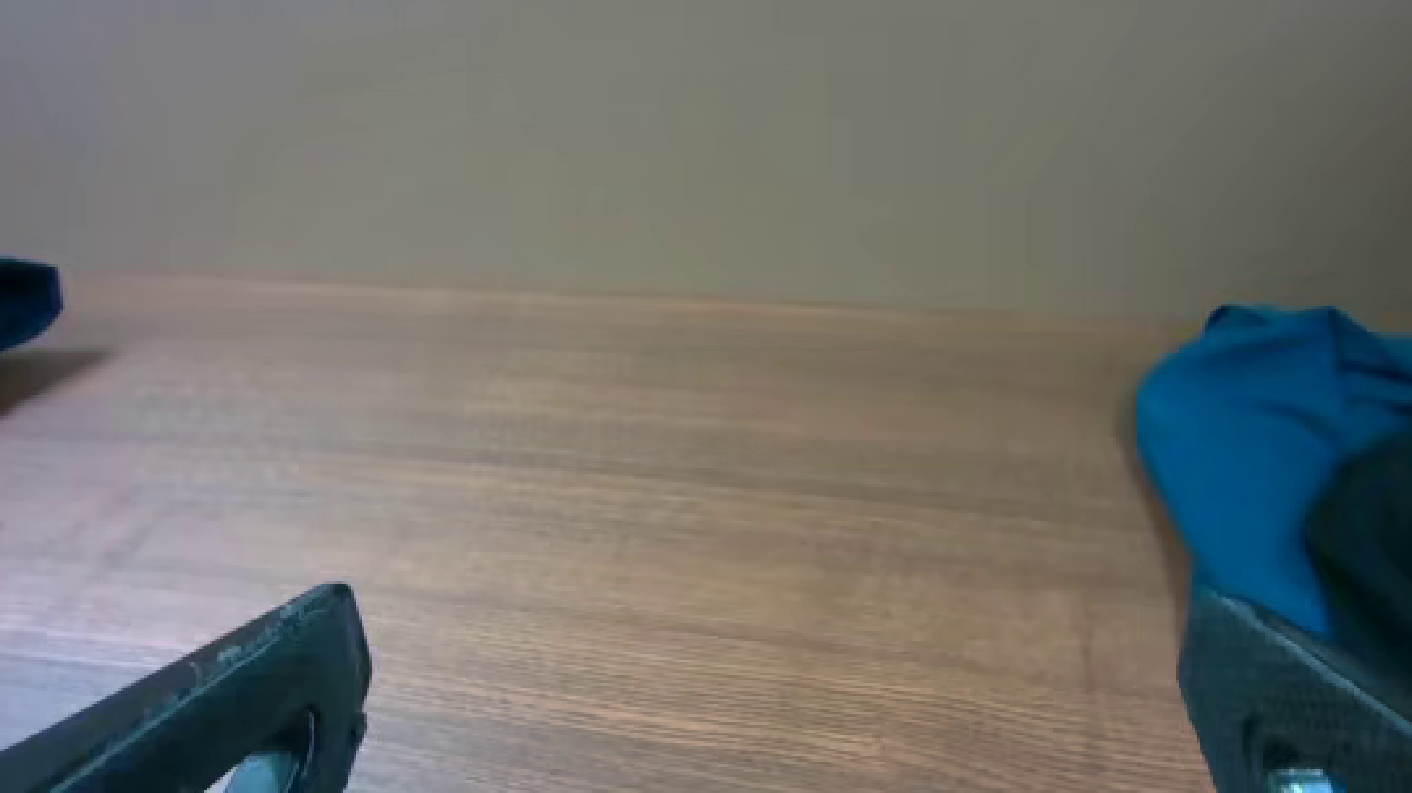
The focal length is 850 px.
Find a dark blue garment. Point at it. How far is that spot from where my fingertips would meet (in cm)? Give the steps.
Where the fingertips would meet: pixel (791, 631), depth ~ 9.5 cm
Dark blue garment: pixel (11, 294), depth ~ 54.9 cm
Forward = object depth - fingertip depth = 54.9 - 9.5 = 45.4 cm
Right of the fingertips ~ -51.0 cm
Down from the fingertips ~ -5.1 cm
Straight-line distance = sqrt(forward**2 + right**2 + down**2) = sqrt(45.4**2 + (-51.0)**2 + (-5.1)**2) = 68.5 cm
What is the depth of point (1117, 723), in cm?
30.3
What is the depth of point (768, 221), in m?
0.62
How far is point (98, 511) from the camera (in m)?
0.43
